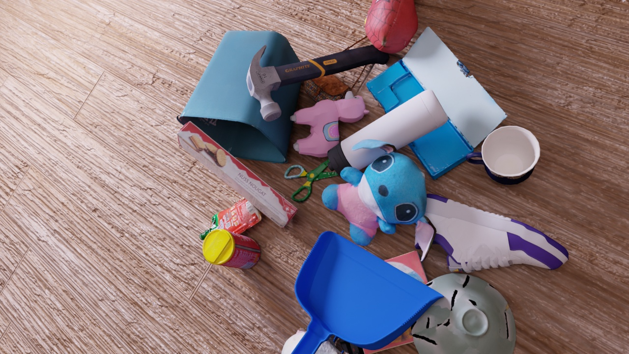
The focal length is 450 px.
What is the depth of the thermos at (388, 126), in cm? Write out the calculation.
Edge pixels: (330, 170), (441, 104)
Actual size across the line of sight ≈ 23.8 cm
Size in the image = √((441 − 330)² + (170 − 104)²) = 129 px
Depth = focal length × actual size ÷ size in the image = 450 × 23.8 ÷ 129 = 83.0 cm
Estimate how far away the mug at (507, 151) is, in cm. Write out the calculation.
Edge pixels: (485, 138), (531, 173)
Actual size across the line of sight ≈ 9.9 cm
Size in the image = √((531 − 485)² + (173 − 138)²) = 58 px
Depth = focal length × actual size ÷ size in the image = 450 × 9.9 ÷ 58 = 76.8 cm
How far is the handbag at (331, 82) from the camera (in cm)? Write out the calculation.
Edge pixels: (301, 88), (366, 37)
Actual size across the line of sight ≈ 17.6 cm
Size in the image = √((366 − 301)² + (88 − 37)²) = 83 px
Depth = focal length × actual size ÷ size in the image = 450 × 17.6 ÷ 83 = 95.4 cm
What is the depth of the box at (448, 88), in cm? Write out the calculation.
Edge pixels: (396, 61), (472, 151)
Actual size across the line of sight ≈ 22.3 cm
Size in the image = √((472 − 396)² + (151 − 61)²) = 118 px
Depth = focal length × actual size ÷ size in the image = 450 × 22.3 ÷ 118 = 85.0 cm
